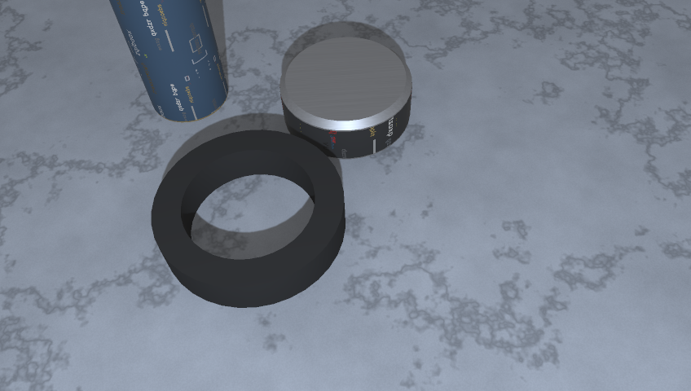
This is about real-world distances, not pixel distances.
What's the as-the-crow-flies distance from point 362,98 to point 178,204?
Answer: 126 millimetres.
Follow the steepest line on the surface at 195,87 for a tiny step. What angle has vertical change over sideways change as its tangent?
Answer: 90 degrees.
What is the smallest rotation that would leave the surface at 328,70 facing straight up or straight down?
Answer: 0 degrees.
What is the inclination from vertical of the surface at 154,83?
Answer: 0 degrees.
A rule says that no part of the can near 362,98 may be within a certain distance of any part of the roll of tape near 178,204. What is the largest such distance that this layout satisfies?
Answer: 7 millimetres.
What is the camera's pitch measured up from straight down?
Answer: 36 degrees.
